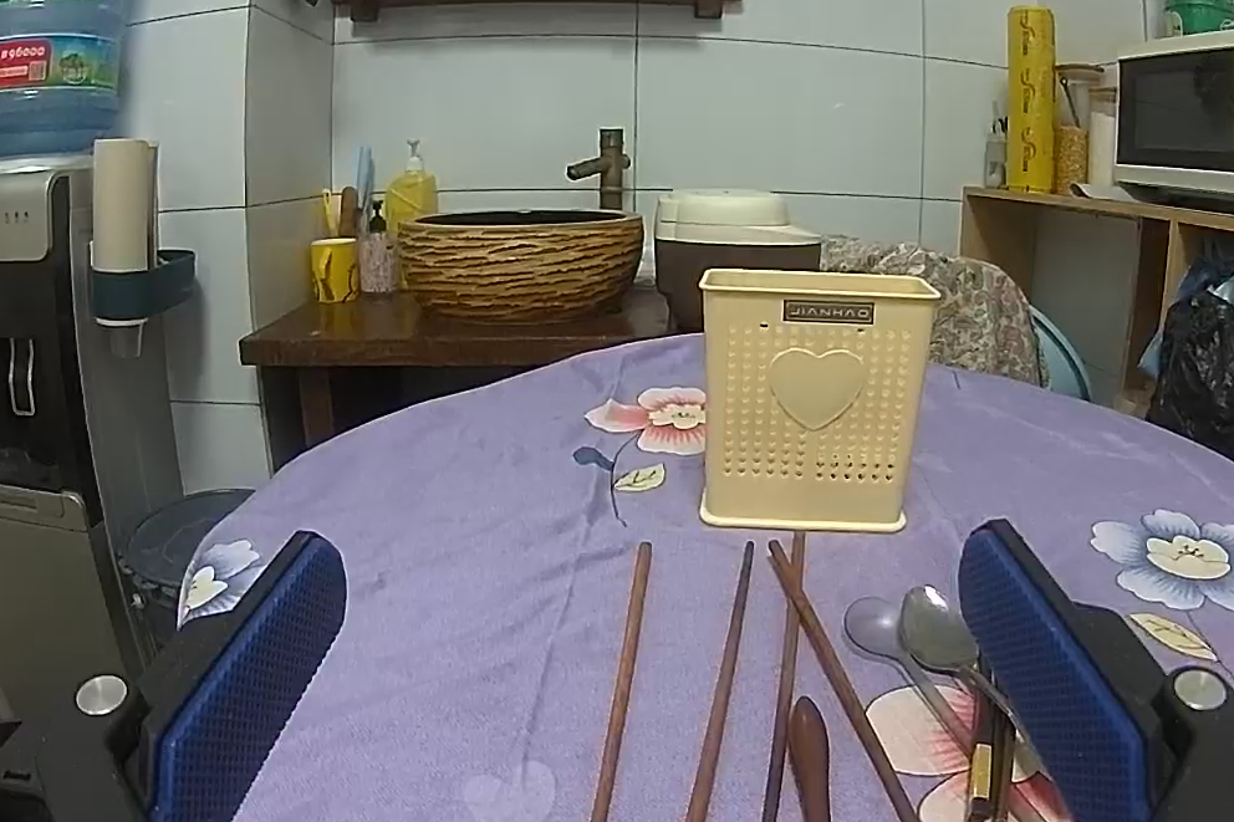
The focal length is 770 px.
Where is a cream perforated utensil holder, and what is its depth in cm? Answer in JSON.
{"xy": [812, 358], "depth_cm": 43.8}
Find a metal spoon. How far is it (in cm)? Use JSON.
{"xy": [868, 622], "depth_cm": 34.1}
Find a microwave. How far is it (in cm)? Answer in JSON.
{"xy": [1213, 111], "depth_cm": 86.5}
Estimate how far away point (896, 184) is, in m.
1.492
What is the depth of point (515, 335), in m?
1.001
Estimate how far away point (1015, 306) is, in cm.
107.3
